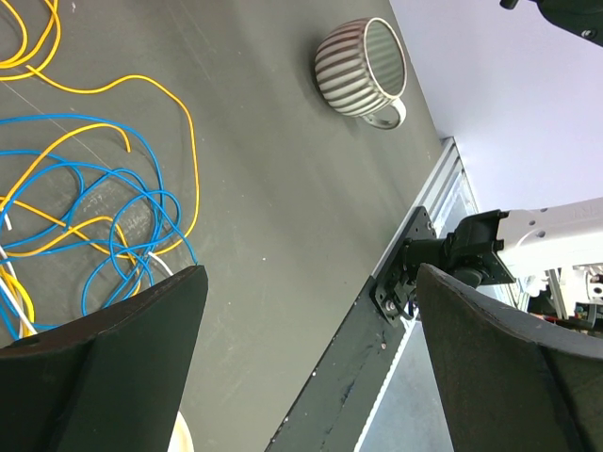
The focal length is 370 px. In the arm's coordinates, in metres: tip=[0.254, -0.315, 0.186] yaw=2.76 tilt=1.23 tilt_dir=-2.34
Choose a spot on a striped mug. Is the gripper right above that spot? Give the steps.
Striped mug: at (361, 63)
Where the gripper would land: (140, 282)
Error right in the image ≈ 0.170 m
Error up in the image ≈ 0.223 m
Image right, in the arm's axes = (cos(yaw), sin(yaw)) = (cos(2.76), sin(2.76)) = (-0.928, 0.372)
Image up, in the arm's axes = (-sin(yaw), cos(yaw)) = (-0.372, -0.928)
Move = error right × image right + error up × image up = 0.170 × (-0.928, 0.372) + 0.223 × (-0.372, -0.928) = (-0.241, -0.144) m
New position = tip + move = (0.254, -0.315) + (-0.241, -0.144) = (0.013, -0.459) m
Length of the move = √((-0.241)² + (-0.144)²) = 0.281 m
Lined up (within 0.02 m)? 0.281 ≥ 0.02, so no
